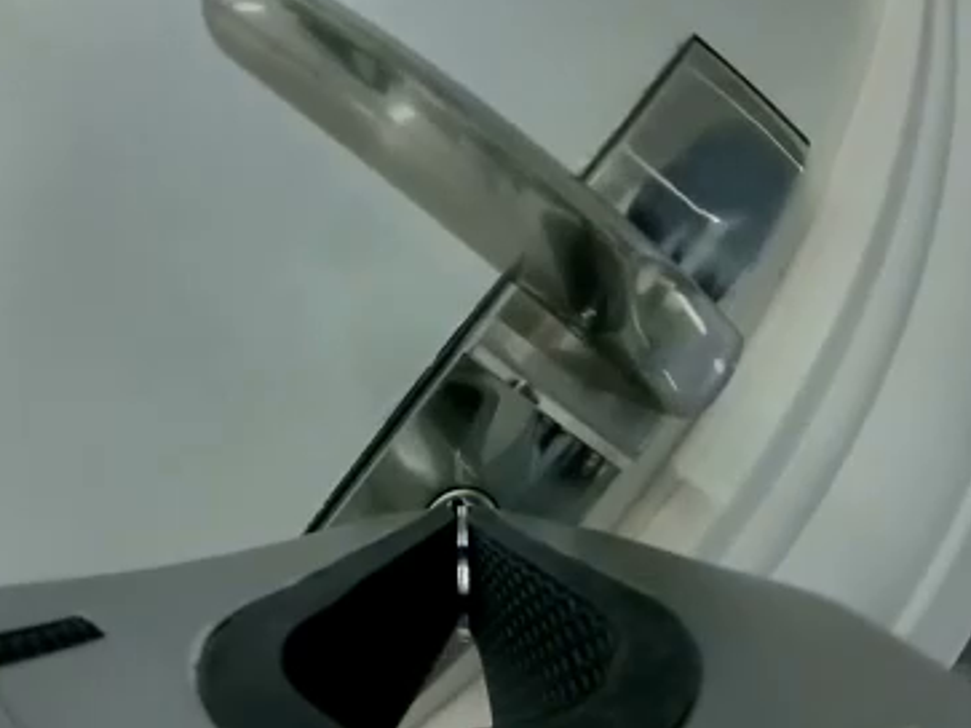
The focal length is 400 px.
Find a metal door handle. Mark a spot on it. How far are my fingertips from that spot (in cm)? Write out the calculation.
Where the fingertips would meet: at (436, 502), depth ≈ 10.7 cm
Metal door handle: at (432, 137), depth ≈ 6.2 cm
Ahead = object depth - fingertip depth = 6.2 - 10.7 = -4.5 cm
Right of the fingertips ≈ 0.2 cm
Down from the fingertips ≈ -8.1 cm
Distance = sqrt(ahead^2 + right^2 + down^2) = sqrt((-4.5)^2 + 0.2^2 + (-8.1)^2) = 9.3 cm
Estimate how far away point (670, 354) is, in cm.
6.5
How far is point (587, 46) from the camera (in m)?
0.13
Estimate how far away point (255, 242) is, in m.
0.13
